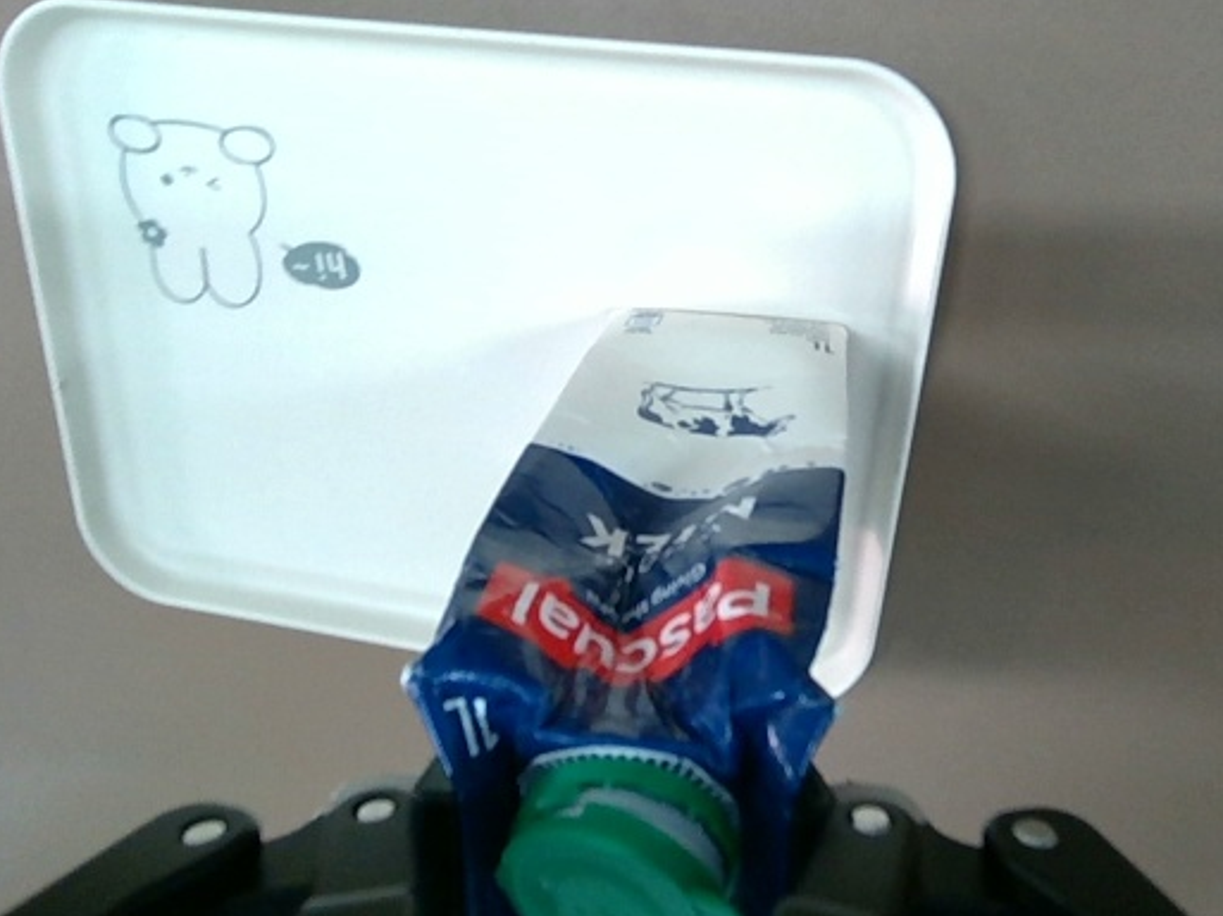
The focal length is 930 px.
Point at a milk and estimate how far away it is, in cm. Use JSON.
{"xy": [644, 604], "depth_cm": 13.8}
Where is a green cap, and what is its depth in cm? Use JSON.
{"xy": [623, 881], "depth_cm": 10.7}
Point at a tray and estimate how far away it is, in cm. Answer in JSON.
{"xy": [406, 330], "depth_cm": 31.5}
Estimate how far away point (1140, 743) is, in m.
0.33
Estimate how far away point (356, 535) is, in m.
0.35
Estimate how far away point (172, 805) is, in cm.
42.1
